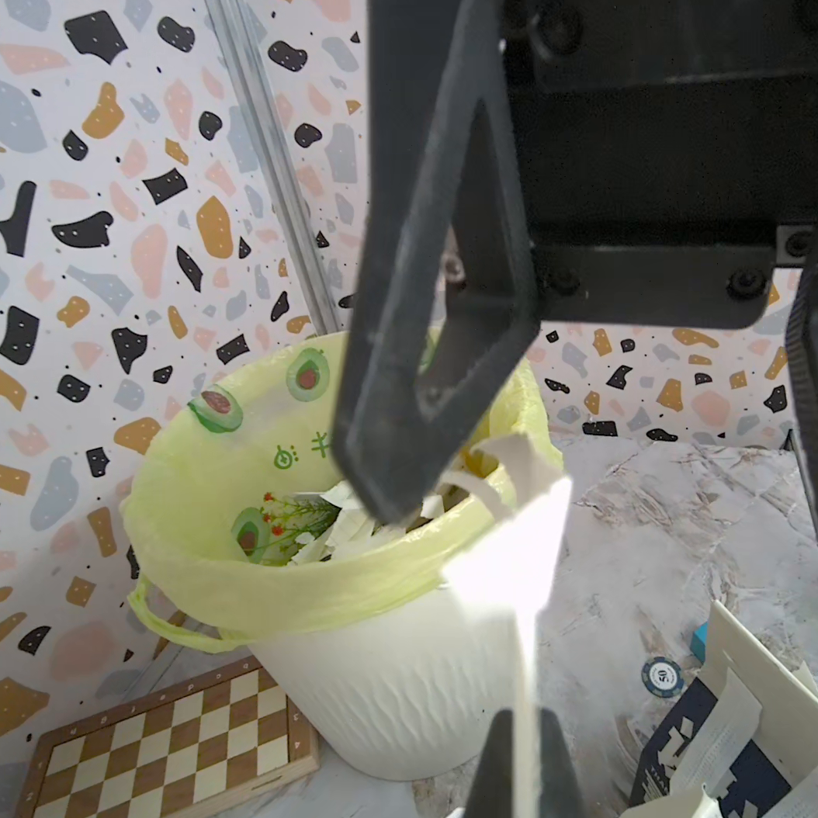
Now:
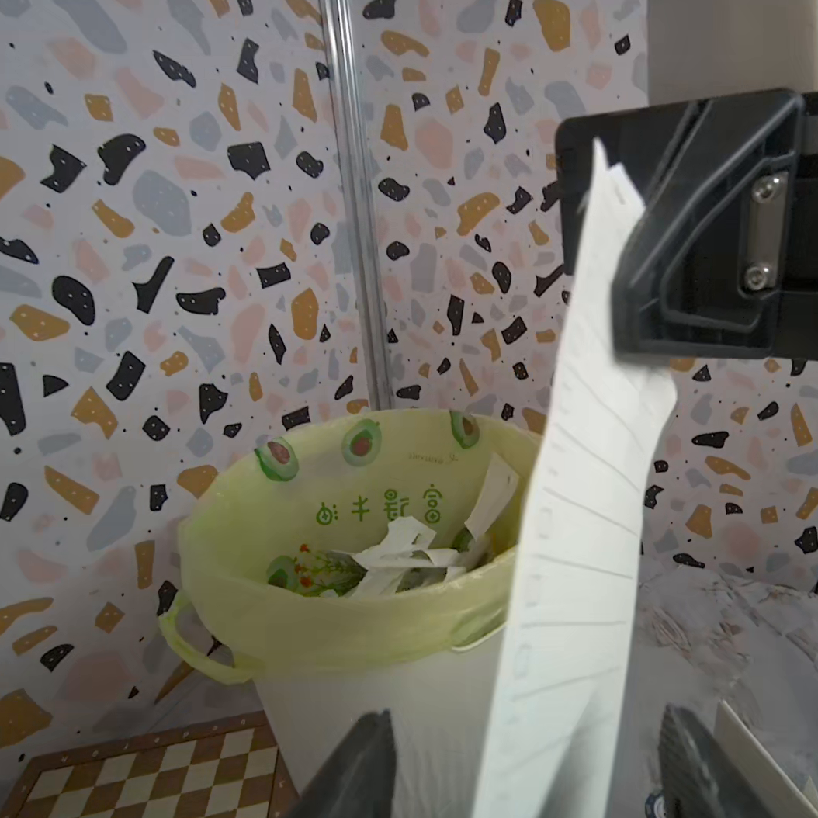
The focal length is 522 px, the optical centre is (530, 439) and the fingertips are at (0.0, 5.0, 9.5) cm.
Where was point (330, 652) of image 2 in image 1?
[315, 613]
